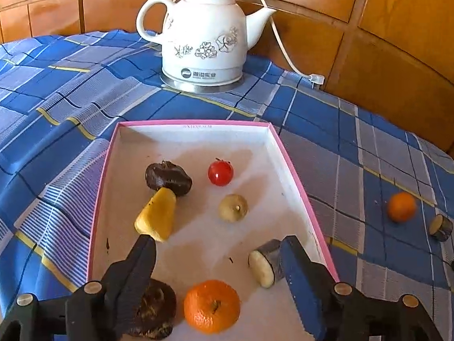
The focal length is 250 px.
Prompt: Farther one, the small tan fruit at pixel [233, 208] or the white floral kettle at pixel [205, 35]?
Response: white floral kettle

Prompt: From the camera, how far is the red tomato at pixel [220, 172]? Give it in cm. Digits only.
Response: 24.1

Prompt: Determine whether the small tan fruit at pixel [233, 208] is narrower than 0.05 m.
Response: Yes

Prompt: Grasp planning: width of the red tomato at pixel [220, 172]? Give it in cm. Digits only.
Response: 2.6

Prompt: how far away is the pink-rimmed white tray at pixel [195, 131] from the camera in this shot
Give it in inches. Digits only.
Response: 11.3

